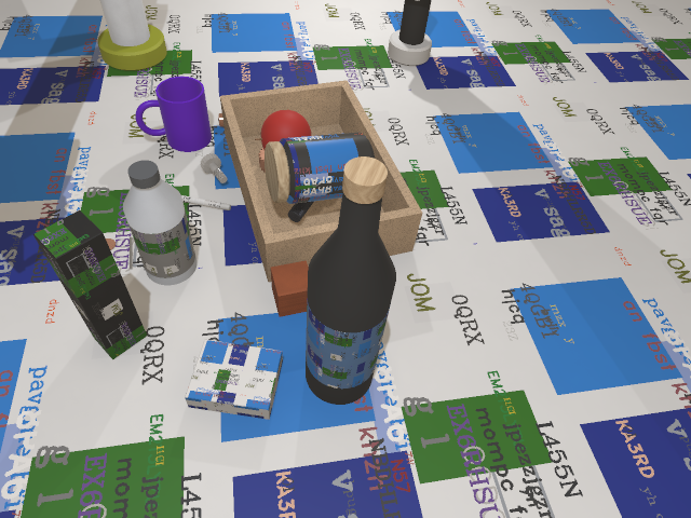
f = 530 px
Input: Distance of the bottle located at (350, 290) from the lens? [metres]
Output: 0.417 m
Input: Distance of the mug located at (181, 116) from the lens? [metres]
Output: 0.759 m
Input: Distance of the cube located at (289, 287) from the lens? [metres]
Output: 0.609 m
